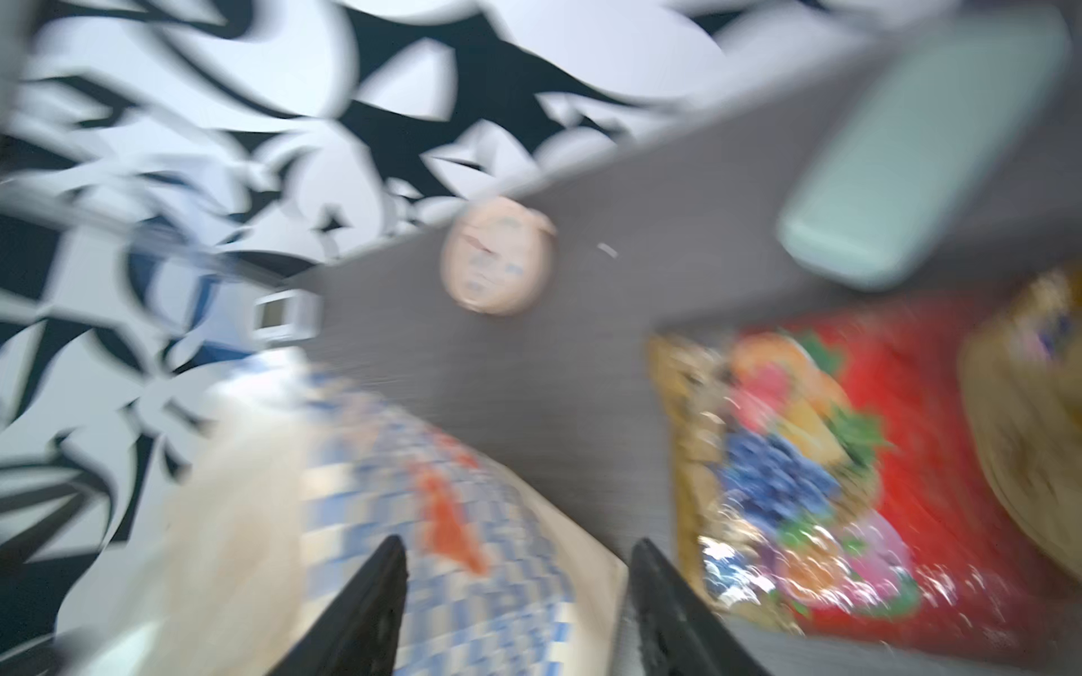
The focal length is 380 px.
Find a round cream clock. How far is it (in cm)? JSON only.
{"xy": [497, 247], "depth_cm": 44.5}
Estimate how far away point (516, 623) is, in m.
0.211
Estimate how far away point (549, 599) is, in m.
0.237
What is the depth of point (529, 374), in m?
0.416
